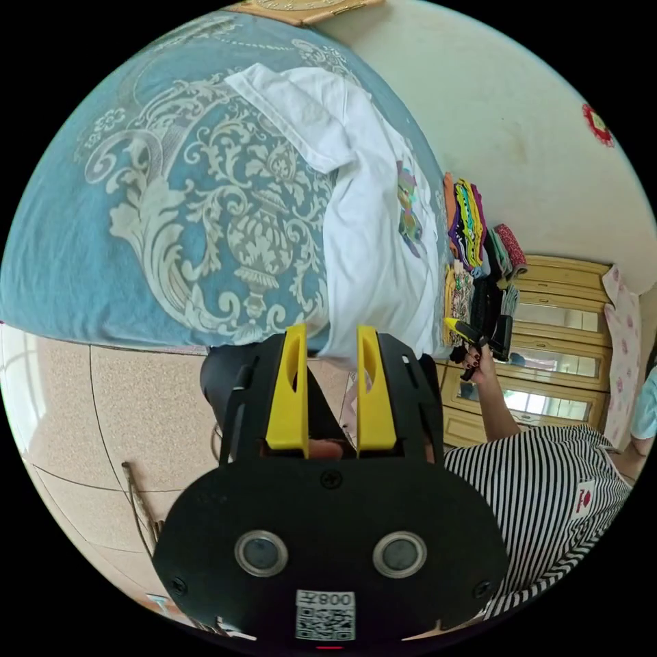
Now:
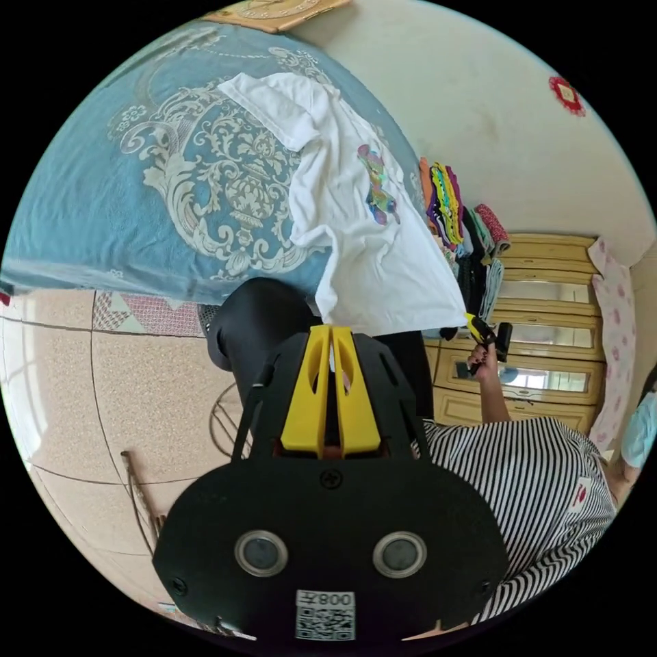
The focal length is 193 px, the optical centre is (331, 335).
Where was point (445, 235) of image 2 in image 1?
[465, 258]
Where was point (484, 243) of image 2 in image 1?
[502, 265]
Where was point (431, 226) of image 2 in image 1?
[452, 247]
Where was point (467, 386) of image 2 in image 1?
[470, 406]
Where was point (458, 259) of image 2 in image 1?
[474, 280]
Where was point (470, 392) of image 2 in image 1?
[473, 413]
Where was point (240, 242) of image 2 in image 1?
[249, 314]
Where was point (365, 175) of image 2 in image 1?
[397, 198]
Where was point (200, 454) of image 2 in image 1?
[201, 467]
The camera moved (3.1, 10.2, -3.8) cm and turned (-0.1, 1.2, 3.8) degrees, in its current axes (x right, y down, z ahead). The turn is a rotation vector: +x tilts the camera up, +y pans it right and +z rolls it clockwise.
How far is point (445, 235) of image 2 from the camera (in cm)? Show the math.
Match in image 1: (465, 258)
Lens distortion: too large to triangulate
Depth by eye ≈ 93.7 cm
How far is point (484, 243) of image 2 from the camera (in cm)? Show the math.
Match in image 1: (502, 265)
Lens distortion: too large to triangulate
Depth by eye ≈ 106.1 cm
